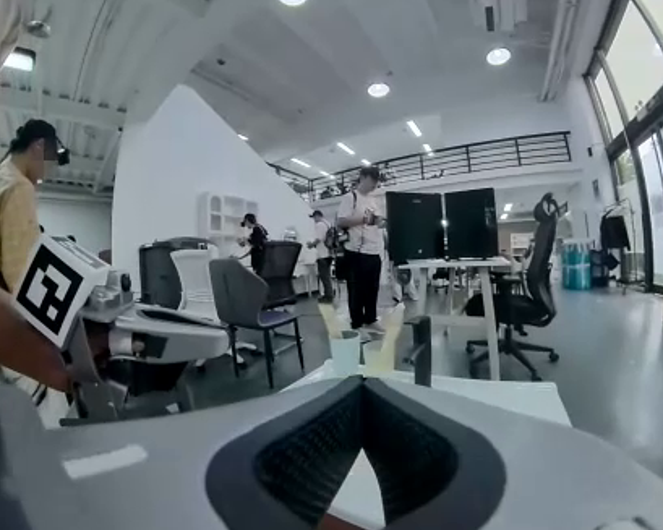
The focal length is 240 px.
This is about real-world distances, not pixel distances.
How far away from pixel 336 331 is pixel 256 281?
2.735ft

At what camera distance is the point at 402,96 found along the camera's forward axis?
514.3 centimetres

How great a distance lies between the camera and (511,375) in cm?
111.3

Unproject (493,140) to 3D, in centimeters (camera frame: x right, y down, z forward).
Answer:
(347.5, -277.9, 433.3)

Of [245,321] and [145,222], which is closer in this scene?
[245,321]

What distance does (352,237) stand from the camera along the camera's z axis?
216.6 centimetres

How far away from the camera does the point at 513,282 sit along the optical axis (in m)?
1.09

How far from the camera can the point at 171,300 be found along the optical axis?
196.4cm

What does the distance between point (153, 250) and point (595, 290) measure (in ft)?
18.06

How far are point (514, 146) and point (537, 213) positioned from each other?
4467mm

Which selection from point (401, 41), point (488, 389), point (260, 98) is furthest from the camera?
point (260, 98)

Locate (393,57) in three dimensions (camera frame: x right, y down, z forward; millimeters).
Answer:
(1150, -4356, 4124)

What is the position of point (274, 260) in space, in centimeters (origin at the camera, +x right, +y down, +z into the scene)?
(-46.0, -3.9, 199.4)

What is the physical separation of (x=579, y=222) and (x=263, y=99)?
7721 mm

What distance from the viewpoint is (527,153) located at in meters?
3.94

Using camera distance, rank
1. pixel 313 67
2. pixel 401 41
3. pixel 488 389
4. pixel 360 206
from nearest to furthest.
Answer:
1. pixel 488 389
2. pixel 360 206
3. pixel 401 41
4. pixel 313 67

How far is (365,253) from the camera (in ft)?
7.14

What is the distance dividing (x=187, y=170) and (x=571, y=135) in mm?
6802

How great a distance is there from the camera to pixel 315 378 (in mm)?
590

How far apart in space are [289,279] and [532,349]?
193.2cm

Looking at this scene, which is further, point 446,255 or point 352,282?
point 352,282

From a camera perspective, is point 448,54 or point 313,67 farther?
point 313,67

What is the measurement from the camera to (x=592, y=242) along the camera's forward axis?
2.83m
